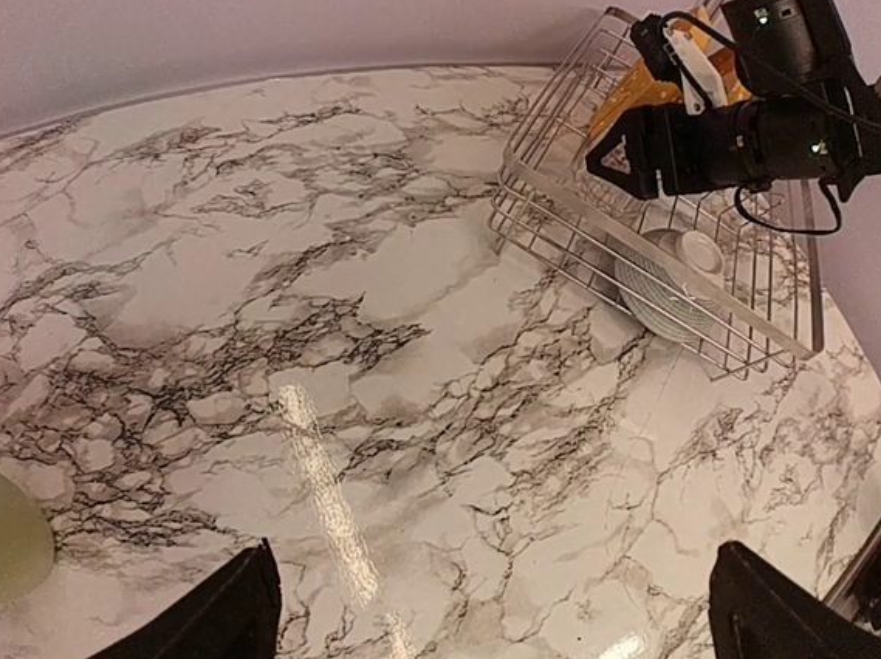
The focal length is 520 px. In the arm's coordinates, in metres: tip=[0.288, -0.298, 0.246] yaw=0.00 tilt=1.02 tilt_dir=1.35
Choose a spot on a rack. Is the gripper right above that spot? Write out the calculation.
Rack: pixel (565, 195)
Spot straight below the gripper: (364, 589)
Offset right in the picture ≈ 0.102 m
Offset up in the picture ≈ 0.249 m
Picture right, in the arm's axes = (cos(yaw), sin(yaw)) = (cos(0.00), sin(0.00)) = (1.000, 0.000)
Picture up, in the arm's axes = (-sin(yaw), cos(yaw)) = (0.000, 1.000)
Move = offset right × picture right + offset up × picture up = 0.102 × (1.000, 0.000) + 0.249 × (0.000, 1.000) = (0.102, 0.249) m
Goal = tip + move = (0.288, -0.298) + (0.102, 0.249) = (0.390, -0.049) m
Distance to move = √(0.102² + 0.249²) = 0.269 m
Lined up (within 0.02 m)? 0.269 ≥ 0.02, so no
